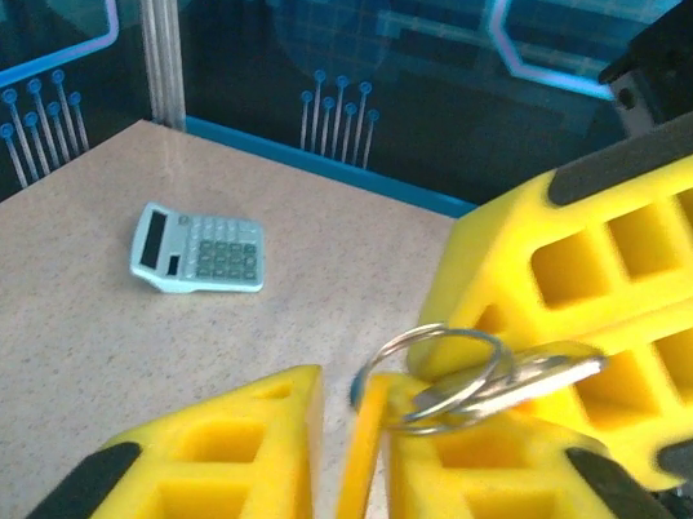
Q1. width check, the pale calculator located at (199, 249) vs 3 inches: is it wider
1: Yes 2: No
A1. 1

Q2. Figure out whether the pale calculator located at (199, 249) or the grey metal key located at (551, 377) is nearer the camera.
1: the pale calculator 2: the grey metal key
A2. 2

